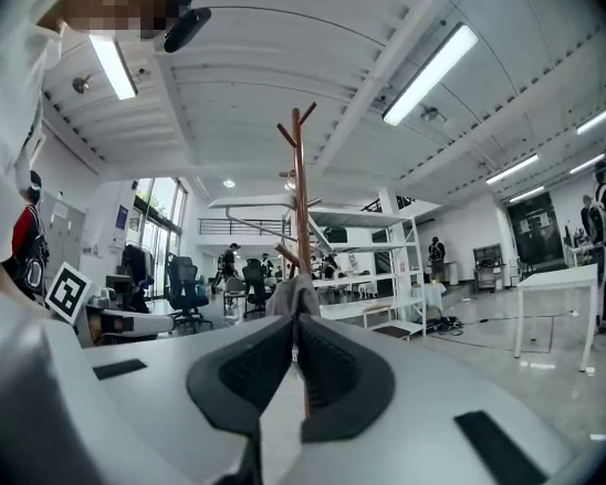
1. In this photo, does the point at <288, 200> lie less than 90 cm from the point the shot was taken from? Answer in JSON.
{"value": true}
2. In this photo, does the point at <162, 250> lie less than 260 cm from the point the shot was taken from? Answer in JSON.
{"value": false}
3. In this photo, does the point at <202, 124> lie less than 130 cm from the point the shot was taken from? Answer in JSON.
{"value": false}
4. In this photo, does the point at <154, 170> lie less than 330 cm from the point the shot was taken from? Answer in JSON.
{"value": true}
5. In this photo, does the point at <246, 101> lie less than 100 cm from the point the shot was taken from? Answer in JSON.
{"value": false}
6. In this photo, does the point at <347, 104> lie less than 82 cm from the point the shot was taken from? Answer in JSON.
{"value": false}
